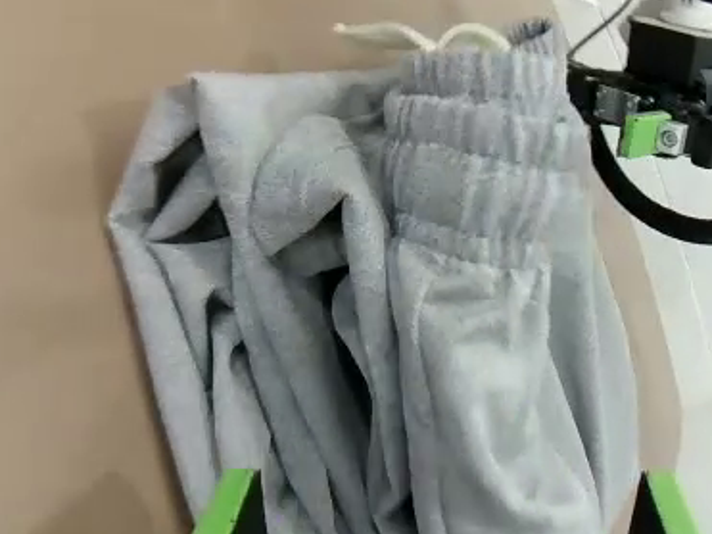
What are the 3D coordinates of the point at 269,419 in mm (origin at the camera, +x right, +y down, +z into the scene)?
(-25, 44, 194)

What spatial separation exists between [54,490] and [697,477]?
7.006ft

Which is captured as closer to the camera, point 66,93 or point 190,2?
point 66,93

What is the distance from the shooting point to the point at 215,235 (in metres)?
0.200

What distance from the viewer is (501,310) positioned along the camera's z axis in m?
0.172

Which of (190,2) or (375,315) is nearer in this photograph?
(375,315)

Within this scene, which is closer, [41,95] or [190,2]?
[41,95]

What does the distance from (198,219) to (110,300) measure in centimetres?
3.6

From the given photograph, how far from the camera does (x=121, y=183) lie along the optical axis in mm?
187

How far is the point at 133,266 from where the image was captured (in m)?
0.183

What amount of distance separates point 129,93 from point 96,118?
1.7 cm

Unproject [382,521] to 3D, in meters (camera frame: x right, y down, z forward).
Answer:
(0.008, 0.069, 0.180)

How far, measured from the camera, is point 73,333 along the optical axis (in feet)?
0.540

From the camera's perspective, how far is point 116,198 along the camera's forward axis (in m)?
0.185

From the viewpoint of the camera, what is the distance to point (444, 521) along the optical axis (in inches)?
6.43

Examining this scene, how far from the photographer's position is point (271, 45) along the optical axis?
0.265 meters

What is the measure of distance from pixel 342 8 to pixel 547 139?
7.26 inches
